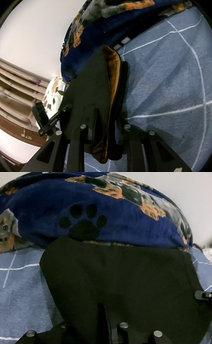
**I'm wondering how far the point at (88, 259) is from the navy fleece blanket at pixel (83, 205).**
9.8 cm.

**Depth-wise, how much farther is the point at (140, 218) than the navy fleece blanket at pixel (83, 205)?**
4.2 cm.

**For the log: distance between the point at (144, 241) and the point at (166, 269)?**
8.3 cm.

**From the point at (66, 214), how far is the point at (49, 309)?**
14.2 cm.

